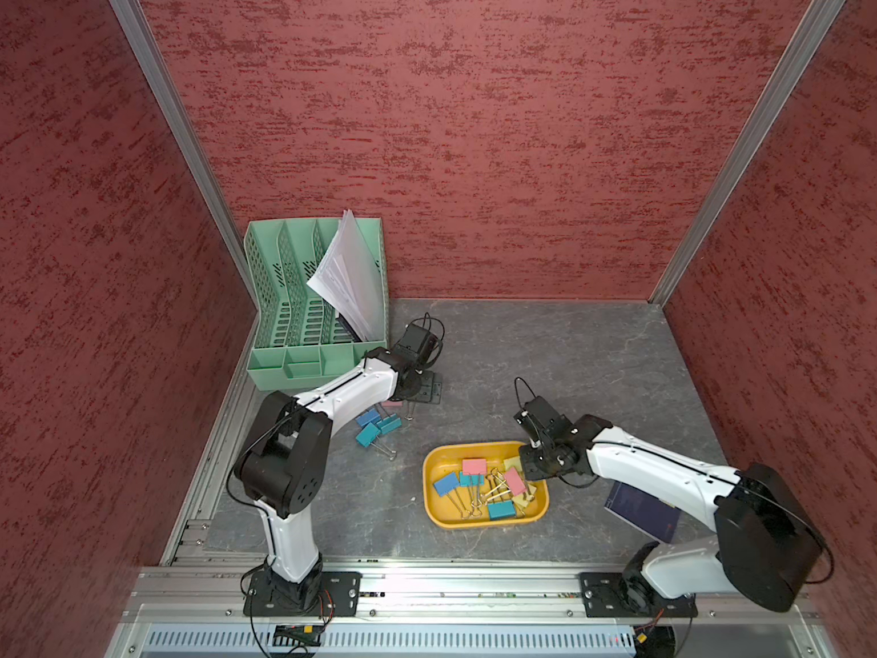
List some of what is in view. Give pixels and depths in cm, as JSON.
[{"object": "white paper stack", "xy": [350, 271], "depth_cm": 95.0}, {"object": "green plastic file organizer", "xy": [299, 331], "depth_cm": 113.4}]
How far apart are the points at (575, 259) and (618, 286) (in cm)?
18.0
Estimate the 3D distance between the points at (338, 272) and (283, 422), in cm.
47.2
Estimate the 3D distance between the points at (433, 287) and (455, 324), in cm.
14.1
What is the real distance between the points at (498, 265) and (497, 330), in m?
0.185
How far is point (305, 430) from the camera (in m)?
0.491
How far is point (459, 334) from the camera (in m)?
1.158
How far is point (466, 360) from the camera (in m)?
1.104
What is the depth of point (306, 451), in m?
0.486
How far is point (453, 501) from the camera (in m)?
0.862
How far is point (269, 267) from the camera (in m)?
1.127
